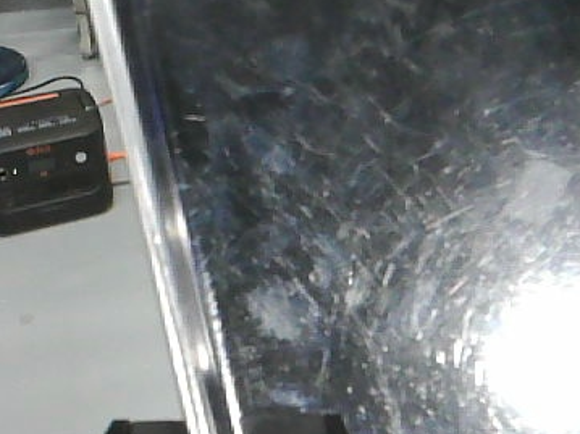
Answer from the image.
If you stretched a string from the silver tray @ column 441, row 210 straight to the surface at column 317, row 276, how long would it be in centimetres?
Approximately 2.9 centimeters
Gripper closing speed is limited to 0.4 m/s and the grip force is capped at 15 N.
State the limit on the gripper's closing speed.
The gripper's closing speed is limited to 0.4 m/s.
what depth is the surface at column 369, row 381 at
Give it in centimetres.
Approximately 16.4 centimeters
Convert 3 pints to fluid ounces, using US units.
48 fluid ounces
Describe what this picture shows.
A scuffed, shiny metallic surface with a bright edge fills most of the view, with a black device on a pale grey surface to the left.
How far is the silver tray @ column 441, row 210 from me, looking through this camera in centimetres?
Approximately 17.0 centimeters
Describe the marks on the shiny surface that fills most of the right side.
Scratches and smudges
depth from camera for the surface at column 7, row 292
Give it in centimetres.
Approximately 176.8 centimeters
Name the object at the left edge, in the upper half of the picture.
A black electronic device with orange accents
